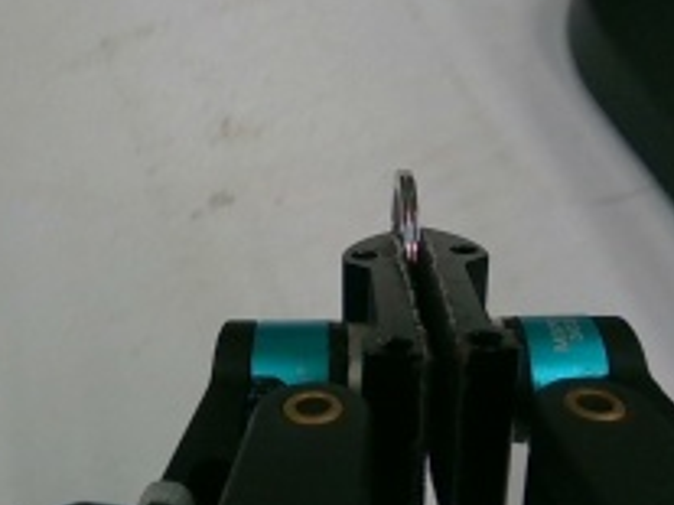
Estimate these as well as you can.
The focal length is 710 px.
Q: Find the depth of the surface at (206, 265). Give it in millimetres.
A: Its depth is about 239 millimetres.
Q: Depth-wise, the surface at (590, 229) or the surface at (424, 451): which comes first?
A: Closer: the surface at (424, 451)
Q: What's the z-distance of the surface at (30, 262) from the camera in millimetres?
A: 245 millimetres from the camera.
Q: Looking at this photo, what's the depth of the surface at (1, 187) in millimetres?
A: I'd estimate 262 millimetres.
